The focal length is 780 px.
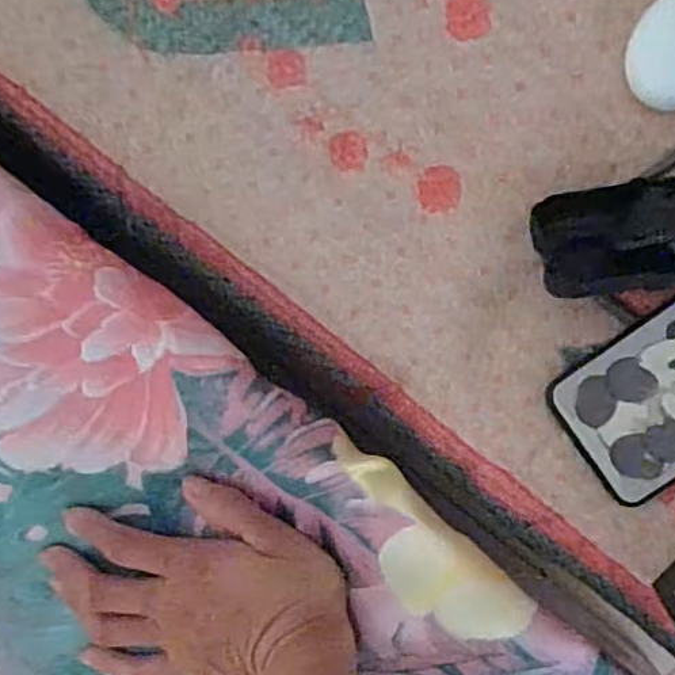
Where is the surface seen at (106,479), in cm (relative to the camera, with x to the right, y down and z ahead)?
(-12.2, 7.6, 41.3)

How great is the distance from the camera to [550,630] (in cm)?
37.9

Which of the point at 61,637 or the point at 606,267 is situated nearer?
the point at 606,267

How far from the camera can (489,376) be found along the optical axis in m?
0.40

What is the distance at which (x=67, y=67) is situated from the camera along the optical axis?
17.18 inches

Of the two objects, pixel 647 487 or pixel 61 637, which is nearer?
pixel 647 487

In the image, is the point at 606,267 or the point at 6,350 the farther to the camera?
the point at 6,350

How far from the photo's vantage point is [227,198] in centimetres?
42.3

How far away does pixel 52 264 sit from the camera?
0.41 m

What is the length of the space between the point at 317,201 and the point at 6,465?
0.22 metres

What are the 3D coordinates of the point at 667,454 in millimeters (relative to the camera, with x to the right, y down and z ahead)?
(167, 59, 378)

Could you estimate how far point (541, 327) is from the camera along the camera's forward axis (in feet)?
1.30

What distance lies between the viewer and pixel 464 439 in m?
0.42

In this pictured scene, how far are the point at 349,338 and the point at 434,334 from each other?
4.8 cm

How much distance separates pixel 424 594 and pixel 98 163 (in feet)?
0.98

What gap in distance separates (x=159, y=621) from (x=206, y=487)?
0.253ft

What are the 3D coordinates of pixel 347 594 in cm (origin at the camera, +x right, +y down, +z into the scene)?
(0.6, 14.1, 41.0)

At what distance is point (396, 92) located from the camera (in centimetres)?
39.9

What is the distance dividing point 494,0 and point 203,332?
215mm

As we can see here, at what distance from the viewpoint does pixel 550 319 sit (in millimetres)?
397

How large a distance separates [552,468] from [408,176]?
0.17 m
